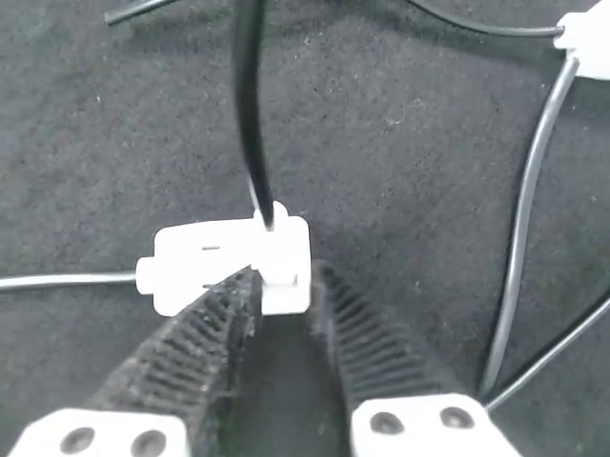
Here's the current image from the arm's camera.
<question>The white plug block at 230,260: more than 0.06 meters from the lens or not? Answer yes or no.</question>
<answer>Yes.</answer>
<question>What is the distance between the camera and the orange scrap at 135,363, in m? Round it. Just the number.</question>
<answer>No orange scrap in view.</answer>
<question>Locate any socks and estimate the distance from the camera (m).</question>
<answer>No socks in this image.</answer>
